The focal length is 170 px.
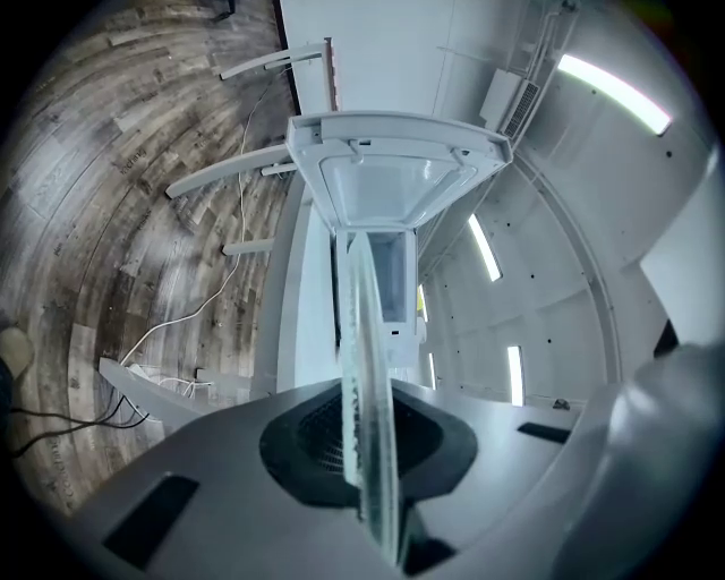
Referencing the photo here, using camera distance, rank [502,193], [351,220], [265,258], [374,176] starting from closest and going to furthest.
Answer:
1. [374,176]
2. [351,220]
3. [265,258]
4. [502,193]

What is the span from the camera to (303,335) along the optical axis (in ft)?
0.72

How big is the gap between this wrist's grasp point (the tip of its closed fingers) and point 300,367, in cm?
12.9

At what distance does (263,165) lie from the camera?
0.47 metres

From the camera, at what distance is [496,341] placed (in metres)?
2.93

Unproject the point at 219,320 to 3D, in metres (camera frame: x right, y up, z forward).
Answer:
(-0.828, -0.166, 0.807)

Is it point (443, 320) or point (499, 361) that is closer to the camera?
point (499, 361)

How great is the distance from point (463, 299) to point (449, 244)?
1.49 meters

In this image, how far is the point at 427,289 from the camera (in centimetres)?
530.4

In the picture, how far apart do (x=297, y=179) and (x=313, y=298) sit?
28.4cm

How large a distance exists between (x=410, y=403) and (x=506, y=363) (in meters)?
3.97

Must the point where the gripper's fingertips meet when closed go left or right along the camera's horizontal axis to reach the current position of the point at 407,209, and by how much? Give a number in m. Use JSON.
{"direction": "right", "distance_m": 0.088}

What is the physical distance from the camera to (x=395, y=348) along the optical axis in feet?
1.64

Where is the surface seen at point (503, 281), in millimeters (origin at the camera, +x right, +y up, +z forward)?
(2695, 188, 2747)

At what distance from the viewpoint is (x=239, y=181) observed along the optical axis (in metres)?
0.91

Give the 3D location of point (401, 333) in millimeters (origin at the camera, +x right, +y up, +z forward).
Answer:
(120, -133, 520)

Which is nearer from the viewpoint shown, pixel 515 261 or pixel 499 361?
pixel 515 261

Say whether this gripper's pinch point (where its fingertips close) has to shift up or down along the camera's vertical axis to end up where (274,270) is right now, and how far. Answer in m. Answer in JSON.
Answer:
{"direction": "up", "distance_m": 0.086}

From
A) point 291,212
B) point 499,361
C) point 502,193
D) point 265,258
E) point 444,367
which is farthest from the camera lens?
point 444,367

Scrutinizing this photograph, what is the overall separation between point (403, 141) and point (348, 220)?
0.29 metres

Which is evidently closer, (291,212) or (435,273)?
(291,212)

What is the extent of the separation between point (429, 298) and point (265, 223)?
5019 mm

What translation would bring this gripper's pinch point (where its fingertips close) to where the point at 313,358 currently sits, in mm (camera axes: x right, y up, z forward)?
(-89, -55, 150)

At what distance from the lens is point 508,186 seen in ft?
7.29

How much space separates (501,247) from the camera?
2.70 meters

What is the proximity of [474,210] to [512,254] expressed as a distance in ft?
3.65

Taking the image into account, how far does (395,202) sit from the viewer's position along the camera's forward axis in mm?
312
